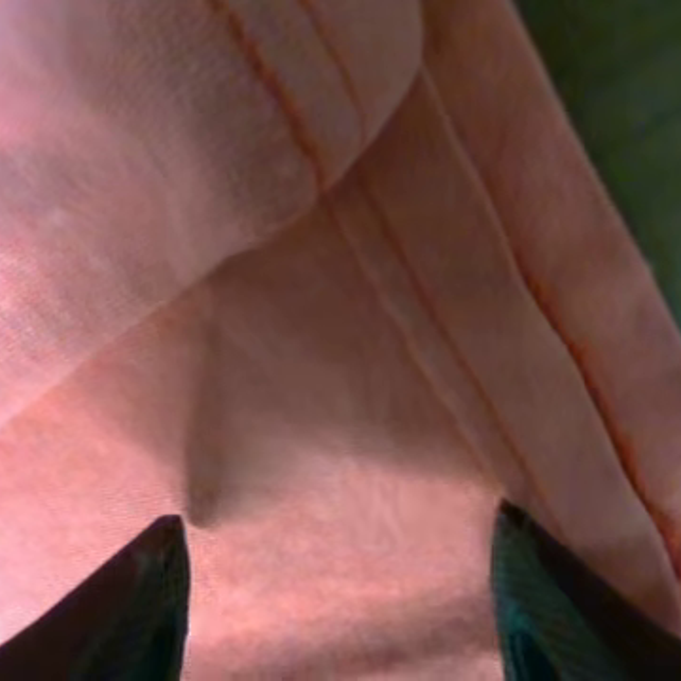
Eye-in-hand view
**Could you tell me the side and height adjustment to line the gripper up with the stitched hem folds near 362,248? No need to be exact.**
0 inches to the right and 2 inches up.

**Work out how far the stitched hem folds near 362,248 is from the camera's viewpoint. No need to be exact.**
Approximately 3 inches.

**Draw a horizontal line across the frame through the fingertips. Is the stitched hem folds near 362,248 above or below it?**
Above.

